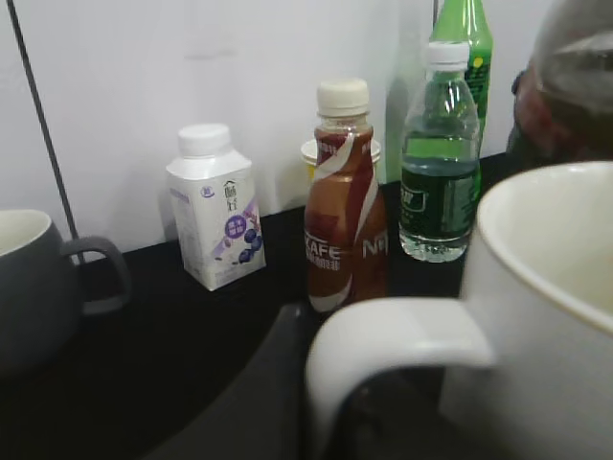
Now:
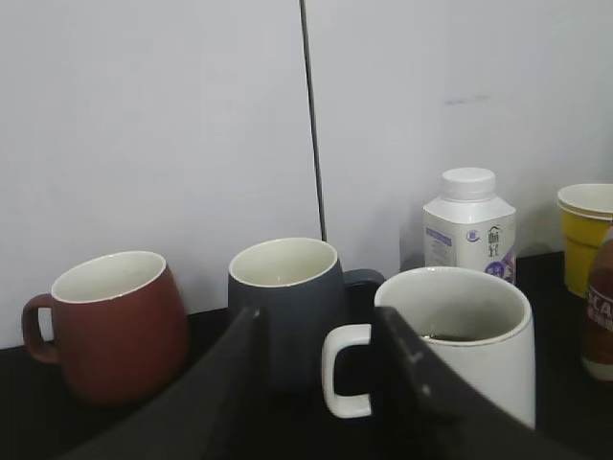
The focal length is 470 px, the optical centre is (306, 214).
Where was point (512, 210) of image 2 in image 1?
[248, 163]
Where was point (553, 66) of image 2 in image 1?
[292, 24]
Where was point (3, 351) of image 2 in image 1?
out of view
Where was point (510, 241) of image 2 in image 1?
[248, 194]
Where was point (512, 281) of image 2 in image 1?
[257, 232]
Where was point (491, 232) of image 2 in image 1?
[227, 186]
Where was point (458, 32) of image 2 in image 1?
out of view
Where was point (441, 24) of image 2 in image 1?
out of view
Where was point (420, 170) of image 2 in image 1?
[170, 129]
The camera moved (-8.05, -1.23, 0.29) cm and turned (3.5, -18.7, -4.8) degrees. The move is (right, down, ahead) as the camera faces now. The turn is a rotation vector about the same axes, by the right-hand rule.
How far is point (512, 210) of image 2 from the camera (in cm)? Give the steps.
Same point in image 1: (248, 163)
Lens distortion: small
With the camera's turn undone = (248, 163) rotated by (-3.5, 18.7, 4.8) degrees = (406, 193)
Disparity in x = 406 − 512 = -106 px
Pixels from centre = 406 − 306 = 100 px
Depth = (focal length × move right − pixels from centre × move ahead) / disparity = (470 × (-8.05) − 100 × 0.29) / (-106) = (-3783.5 − 29) / (-106) = -3812.5 / (-106) = 36.0 cm
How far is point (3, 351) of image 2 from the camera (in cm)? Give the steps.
Same point in image 1: out of view, so can't triangulate
Depth by eye ≈ 41.1 cm
